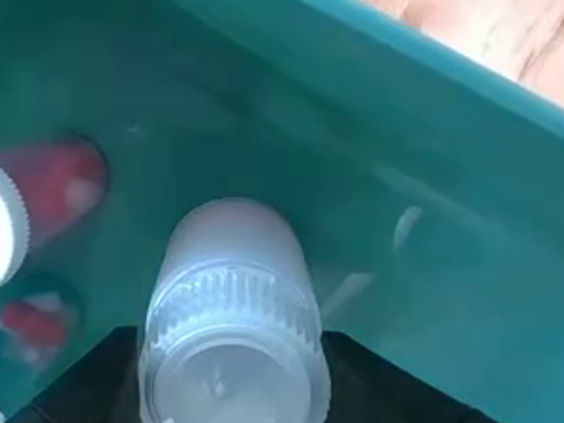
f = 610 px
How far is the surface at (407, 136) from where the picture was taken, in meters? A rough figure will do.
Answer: ~0.14 meters
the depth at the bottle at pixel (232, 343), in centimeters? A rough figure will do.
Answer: ~9 centimeters
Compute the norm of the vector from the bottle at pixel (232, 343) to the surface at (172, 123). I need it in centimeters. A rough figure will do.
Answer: ~7 centimeters
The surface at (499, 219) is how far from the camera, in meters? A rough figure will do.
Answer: ~0.16 meters
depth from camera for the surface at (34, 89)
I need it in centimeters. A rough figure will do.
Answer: ~15 centimeters
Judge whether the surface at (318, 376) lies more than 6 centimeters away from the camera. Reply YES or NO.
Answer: YES
